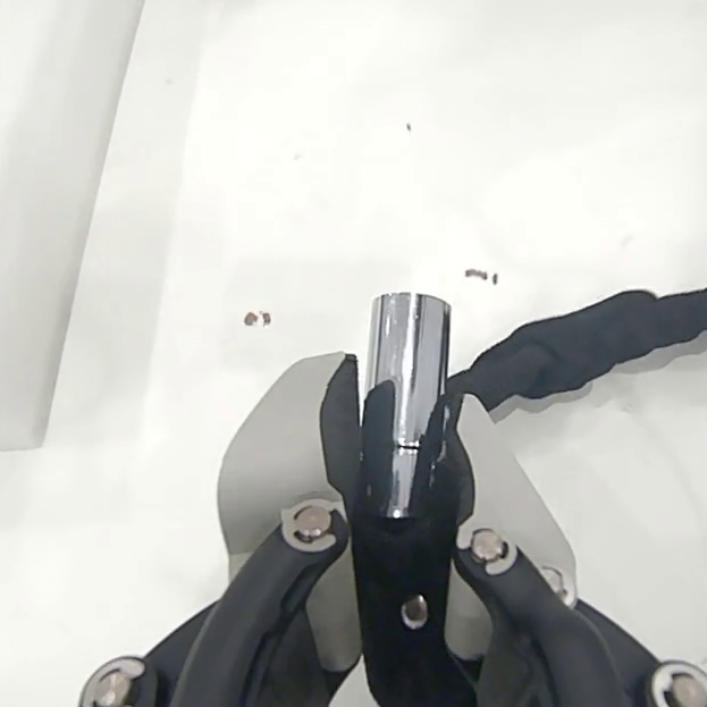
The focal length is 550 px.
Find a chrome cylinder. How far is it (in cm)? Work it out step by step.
Location: (404, 365)
Edges: (364, 403), (440, 408)
Span in the image = √((440 − 364)² + (408 − 403)²) = 76 px
Physical span ≈ 1.7 cm
Distance from the camera = focal length × physical span / span in the image = 550 × 1.7 / 76 = 12.3 cm
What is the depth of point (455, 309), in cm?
18.9
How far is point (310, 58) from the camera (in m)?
0.24
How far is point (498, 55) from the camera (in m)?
0.24
